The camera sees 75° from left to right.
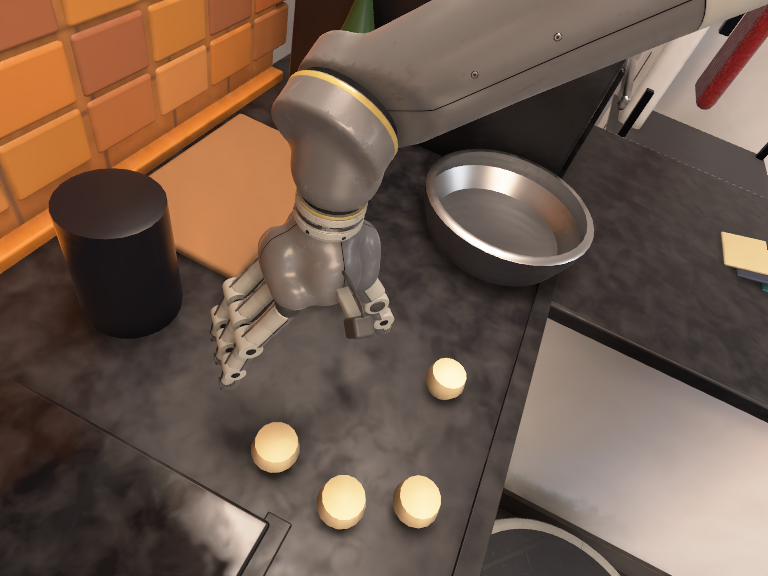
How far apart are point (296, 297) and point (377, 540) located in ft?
1.015

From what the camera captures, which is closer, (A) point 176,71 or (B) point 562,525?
(A) point 176,71

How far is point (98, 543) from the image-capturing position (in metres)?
0.483

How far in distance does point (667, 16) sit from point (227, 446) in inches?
22.31

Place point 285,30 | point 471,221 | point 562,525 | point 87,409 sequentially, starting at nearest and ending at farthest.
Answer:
point 87,409 → point 471,221 → point 285,30 → point 562,525

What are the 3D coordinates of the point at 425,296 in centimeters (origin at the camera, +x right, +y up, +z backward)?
(6.7, -1.4, -80.6)

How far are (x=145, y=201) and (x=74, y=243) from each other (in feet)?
0.275

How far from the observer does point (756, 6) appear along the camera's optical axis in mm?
242

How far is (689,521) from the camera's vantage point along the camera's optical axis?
3.995 ft

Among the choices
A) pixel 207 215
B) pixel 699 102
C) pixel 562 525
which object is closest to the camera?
pixel 207 215

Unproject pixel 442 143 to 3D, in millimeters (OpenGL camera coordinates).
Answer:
(124, 307, -1058)

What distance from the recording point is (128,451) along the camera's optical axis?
542mm

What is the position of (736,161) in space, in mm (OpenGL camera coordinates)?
(1194, 428, -1690)

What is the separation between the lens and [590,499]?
132.7 centimetres

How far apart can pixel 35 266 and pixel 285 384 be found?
38.2 cm

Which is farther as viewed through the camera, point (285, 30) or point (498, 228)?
point (285, 30)

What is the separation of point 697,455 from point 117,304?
113.7 centimetres

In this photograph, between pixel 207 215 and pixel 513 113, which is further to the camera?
pixel 513 113

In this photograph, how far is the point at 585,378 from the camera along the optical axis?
1043 millimetres

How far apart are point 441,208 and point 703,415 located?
0.674 meters

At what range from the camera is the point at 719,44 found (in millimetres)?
1887

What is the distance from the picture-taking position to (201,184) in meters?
0.831

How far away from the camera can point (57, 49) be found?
62.1 cm
